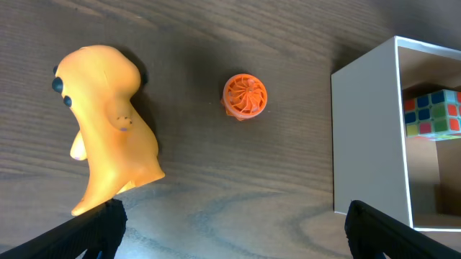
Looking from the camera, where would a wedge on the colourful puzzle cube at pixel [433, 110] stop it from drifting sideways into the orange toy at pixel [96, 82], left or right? Left
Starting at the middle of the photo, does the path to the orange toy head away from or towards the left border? Towards
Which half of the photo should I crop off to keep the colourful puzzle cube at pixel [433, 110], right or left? Left
